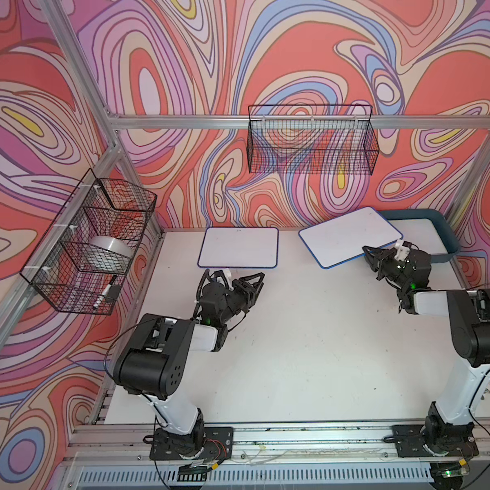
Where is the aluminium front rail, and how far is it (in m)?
(89, 446), 0.759 m
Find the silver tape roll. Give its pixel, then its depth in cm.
(112, 254), 70.7 cm
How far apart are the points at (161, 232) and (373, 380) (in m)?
0.976
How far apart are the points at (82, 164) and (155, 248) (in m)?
0.458
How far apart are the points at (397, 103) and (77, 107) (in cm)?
89.8
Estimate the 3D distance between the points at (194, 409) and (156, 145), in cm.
80.4
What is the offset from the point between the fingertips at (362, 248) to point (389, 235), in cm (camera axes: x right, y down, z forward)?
10.9, -4.6, 6.7
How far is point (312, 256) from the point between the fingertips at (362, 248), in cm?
16.0
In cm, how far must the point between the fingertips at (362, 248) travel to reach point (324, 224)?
17.9
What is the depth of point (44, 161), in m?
0.688
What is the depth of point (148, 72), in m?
0.822
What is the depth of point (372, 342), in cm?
92.2
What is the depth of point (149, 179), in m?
1.071
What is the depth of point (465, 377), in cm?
57.0
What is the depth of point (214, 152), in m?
1.014
